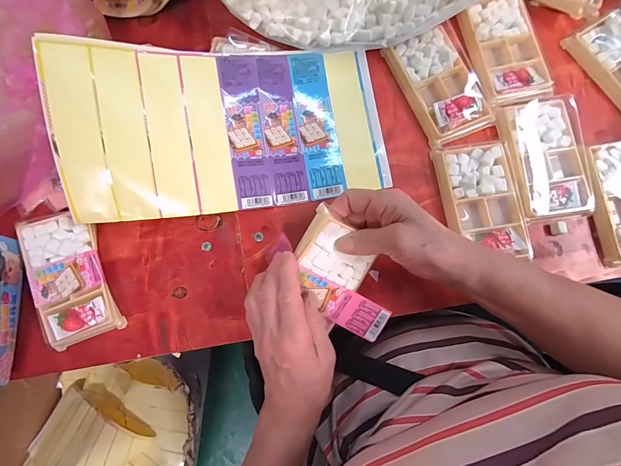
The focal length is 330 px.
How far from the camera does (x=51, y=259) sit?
32.5 centimetres

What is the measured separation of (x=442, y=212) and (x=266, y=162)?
0.203m

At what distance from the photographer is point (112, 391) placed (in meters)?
0.780

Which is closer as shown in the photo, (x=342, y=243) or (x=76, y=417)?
(x=342, y=243)

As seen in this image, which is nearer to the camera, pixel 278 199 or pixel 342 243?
pixel 342 243

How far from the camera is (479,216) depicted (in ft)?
1.220

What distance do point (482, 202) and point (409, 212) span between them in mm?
145

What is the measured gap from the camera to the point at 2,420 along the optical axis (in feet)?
2.320

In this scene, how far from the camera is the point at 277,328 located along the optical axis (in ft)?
0.904

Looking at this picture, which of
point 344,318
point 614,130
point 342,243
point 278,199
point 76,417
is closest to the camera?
point 342,243

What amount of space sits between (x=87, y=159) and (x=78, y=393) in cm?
79.5

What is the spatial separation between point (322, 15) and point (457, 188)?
0.807ft

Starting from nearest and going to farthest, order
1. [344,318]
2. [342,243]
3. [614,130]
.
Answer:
[342,243], [344,318], [614,130]

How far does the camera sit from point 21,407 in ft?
2.472

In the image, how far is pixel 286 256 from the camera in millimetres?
300

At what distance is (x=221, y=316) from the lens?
0.341m

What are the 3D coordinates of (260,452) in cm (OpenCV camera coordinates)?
(-4.4, 19.3, 28.3)

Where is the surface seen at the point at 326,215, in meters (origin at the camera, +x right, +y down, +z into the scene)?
(0.013, -0.015, 0.290)

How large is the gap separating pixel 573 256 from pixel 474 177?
0.455 ft

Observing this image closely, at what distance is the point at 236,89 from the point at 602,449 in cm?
40.4

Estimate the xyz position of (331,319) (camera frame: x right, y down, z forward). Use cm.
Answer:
(2.0, 8.6, 32.6)

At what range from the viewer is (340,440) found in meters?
0.321

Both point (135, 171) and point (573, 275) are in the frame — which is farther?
point (573, 275)
